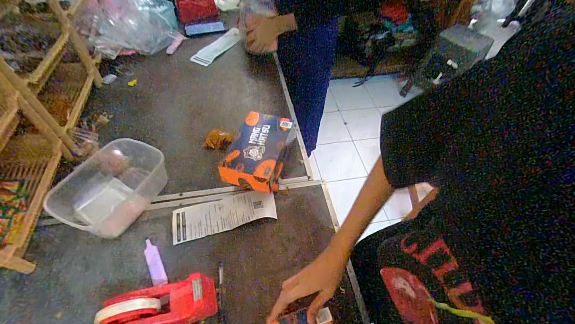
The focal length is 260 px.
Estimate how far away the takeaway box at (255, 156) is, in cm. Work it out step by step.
Edges: (261, 112), (245, 187)
True size ≈ 17.0 cm
Apparent size = √((261 − 245)² + (187 − 112)²) = 77 px
Distance from the camera = focal length × true size ÷ apparent size = 260 × 17.0 ÷ 77 = 57.4 cm
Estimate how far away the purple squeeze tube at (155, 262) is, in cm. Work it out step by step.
Edges: (148, 238), (160, 285)
True size ≈ 9.3 cm
Apparent size = √((160 − 148)² + (285 − 238)²) = 49 px
Distance from the camera = focal length × true size ÷ apparent size = 260 × 9.3 ÷ 49 = 49.3 cm
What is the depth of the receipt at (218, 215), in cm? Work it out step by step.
Edges: (172, 228), (275, 202)
True size ≈ 23.3 cm
Apparent size = √((275 − 172)² + (228 − 202)²) = 106 px
Distance from the camera = focal length × true size ÷ apparent size = 260 × 23.3 ÷ 106 = 57.2 cm
